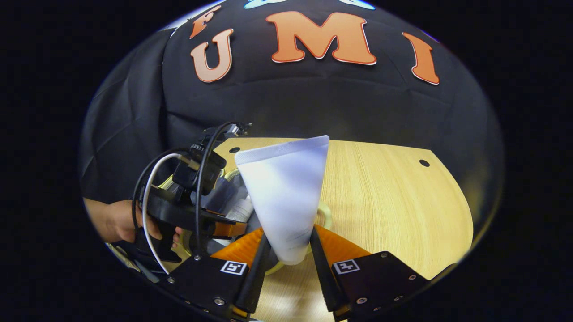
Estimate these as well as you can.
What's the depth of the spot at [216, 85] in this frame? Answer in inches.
19.0
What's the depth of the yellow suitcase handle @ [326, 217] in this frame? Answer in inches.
11.5
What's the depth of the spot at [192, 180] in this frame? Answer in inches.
6.4
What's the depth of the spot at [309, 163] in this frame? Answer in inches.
3.0
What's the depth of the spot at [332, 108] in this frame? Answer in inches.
19.2
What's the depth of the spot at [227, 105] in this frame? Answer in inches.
22.3
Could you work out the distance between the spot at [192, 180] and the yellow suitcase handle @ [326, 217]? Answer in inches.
10.2
